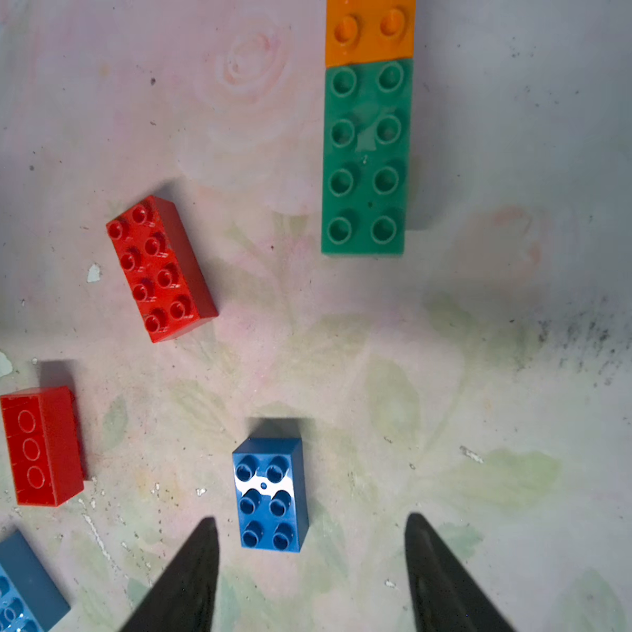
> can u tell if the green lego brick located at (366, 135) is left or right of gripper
right
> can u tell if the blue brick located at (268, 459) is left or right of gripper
left
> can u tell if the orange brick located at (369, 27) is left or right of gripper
right
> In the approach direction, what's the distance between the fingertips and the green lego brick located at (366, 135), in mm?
84
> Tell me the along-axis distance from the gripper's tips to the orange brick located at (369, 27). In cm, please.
10
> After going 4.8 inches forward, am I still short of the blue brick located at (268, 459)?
No
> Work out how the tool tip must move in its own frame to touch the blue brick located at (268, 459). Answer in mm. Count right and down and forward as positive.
-18, 46, 68
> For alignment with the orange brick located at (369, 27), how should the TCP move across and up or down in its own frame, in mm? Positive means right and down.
23, -121
